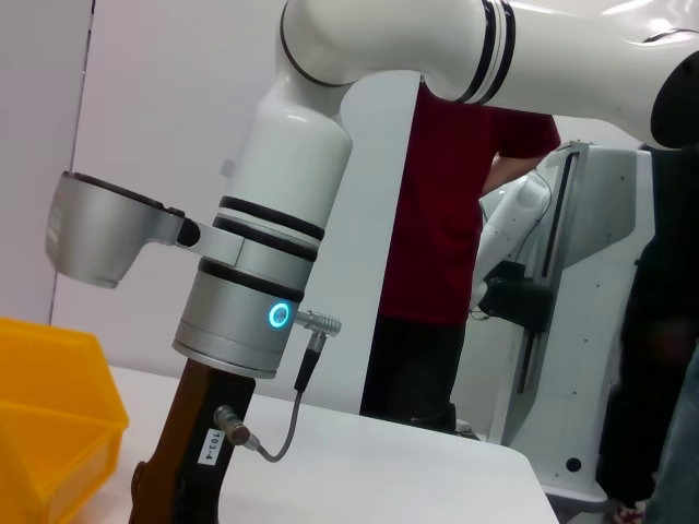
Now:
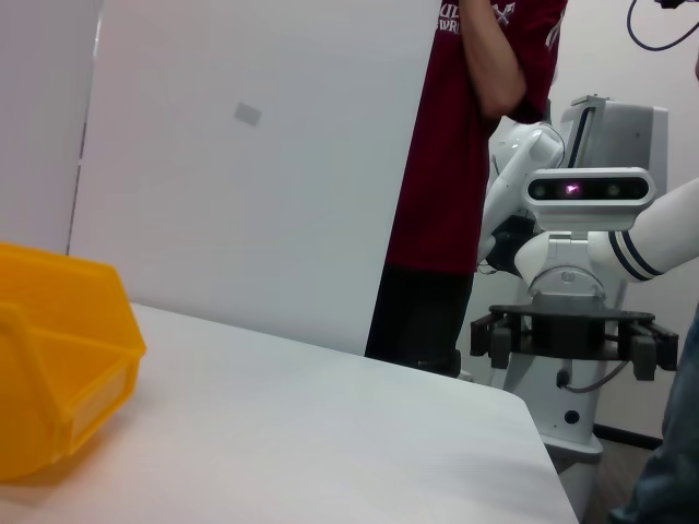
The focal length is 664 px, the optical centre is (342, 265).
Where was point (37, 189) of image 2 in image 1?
[20, 253]
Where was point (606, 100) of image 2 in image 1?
[589, 145]
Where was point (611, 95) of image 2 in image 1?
[593, 140]
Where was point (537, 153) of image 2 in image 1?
[524, 199]
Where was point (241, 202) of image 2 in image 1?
hidden
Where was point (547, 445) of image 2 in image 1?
[550, 496]
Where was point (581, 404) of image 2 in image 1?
[582, 451]
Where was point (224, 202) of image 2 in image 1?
hidden
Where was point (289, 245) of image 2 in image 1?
hidden
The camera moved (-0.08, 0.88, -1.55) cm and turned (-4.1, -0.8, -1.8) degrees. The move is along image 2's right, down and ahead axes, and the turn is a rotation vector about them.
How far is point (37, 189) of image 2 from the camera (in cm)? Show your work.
Same point in image 1: (20, 253)
Lens distortion: small
With the camera's turn undone = (20, 253) rotated by (4.1, 0.8, 1.8) degrees = (31, 196)
Parallax in y = 196 - 189 = 7 px, too small to triangulate
Estimated depth ≈ 79.0 cm
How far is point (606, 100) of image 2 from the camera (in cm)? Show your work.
Same point in image 1: (589, 145)
Lens distortion: small
With the camera's turn undone = (589, 145) rotated by (4.1, 0.8, 1.8) degrees = (608, 103)
Parallax in y = 103 - 100 = 3 px, too small to triangulate
Estimated depth ≈ 193.9 cm
